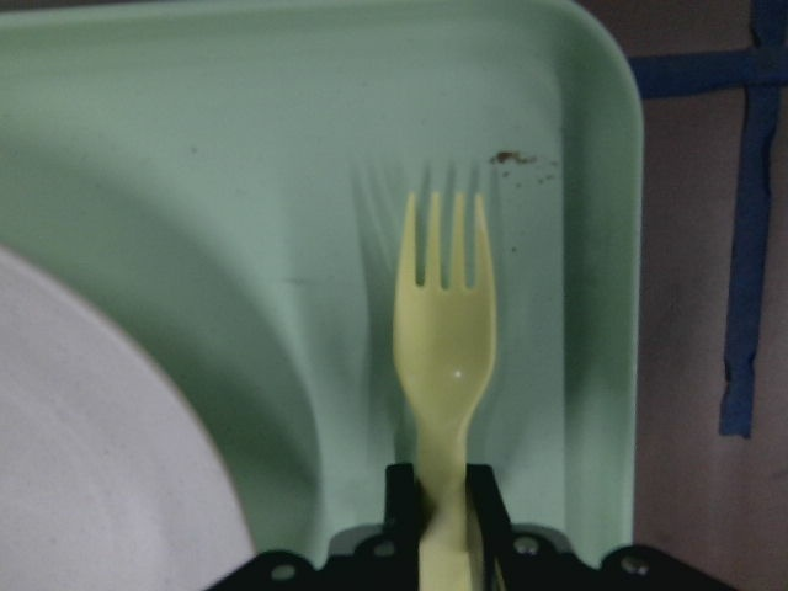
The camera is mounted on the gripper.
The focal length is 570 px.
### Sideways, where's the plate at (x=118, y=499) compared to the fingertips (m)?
left 0.084 m

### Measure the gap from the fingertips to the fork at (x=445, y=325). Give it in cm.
5.2 cm

